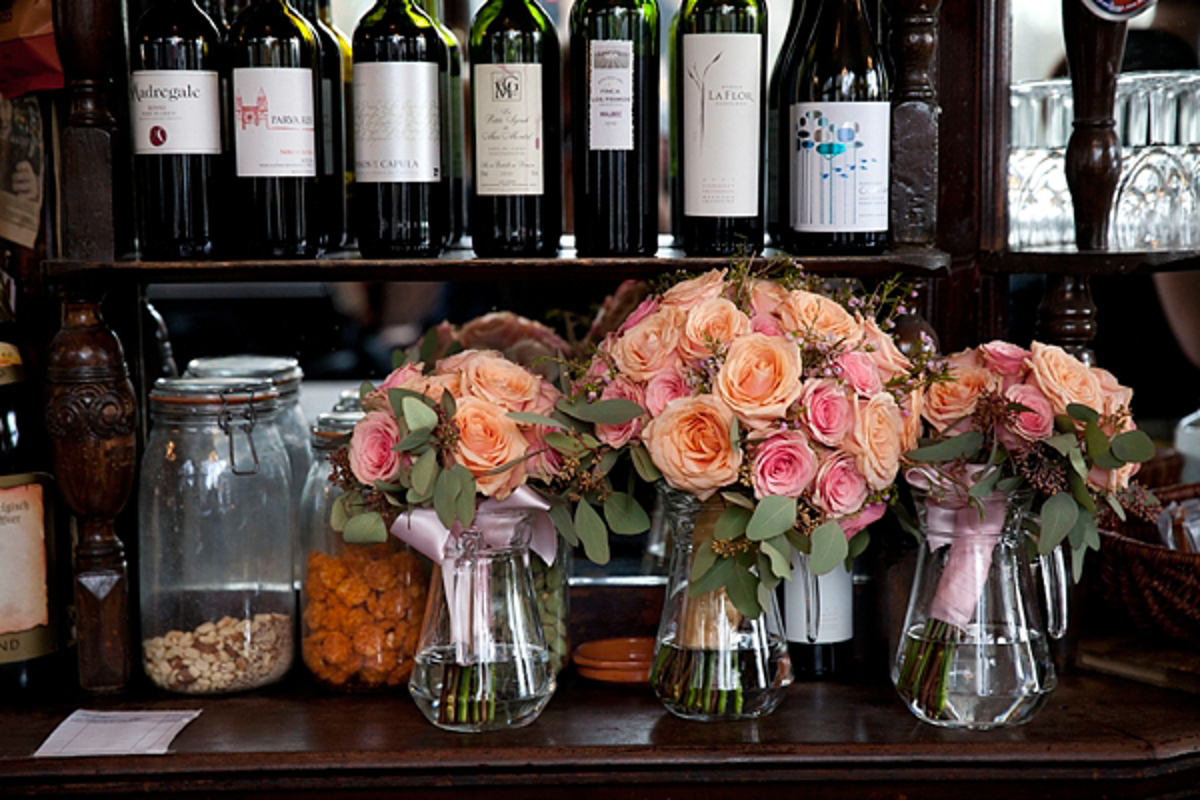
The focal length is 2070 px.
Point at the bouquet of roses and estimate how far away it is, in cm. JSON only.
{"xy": [1003, 459], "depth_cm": 163.1}
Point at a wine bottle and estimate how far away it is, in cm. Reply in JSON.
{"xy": [819, 623], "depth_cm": 179.7}
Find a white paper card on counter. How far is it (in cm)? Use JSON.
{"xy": [115, 735], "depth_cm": 168.8}
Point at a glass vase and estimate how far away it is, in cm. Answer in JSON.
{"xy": [979, 615], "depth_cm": 168.4}
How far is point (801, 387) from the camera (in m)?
1.572
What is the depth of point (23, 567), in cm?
180.6
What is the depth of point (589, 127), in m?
1.748
